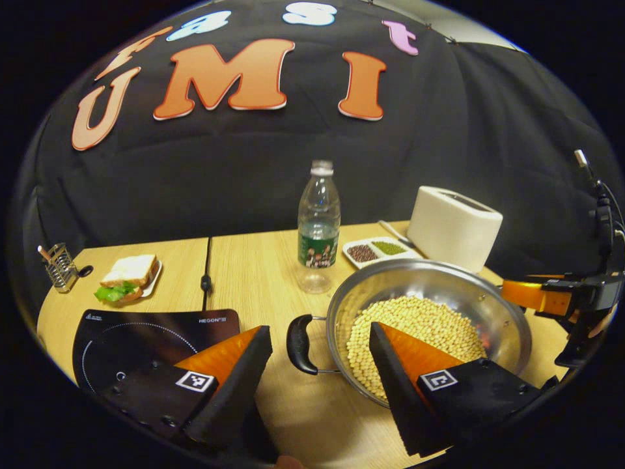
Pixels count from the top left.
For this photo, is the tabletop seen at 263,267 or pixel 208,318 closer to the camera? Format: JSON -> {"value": "pixel 208,318"}
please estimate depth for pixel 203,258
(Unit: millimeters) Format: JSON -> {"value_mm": 393}
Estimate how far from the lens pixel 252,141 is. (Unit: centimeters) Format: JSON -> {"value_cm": 43.1}
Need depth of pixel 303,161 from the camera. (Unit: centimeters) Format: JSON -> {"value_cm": 49.4}
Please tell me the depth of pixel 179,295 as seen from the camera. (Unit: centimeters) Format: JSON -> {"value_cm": 28.0}
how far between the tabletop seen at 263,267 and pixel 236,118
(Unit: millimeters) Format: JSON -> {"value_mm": 384}
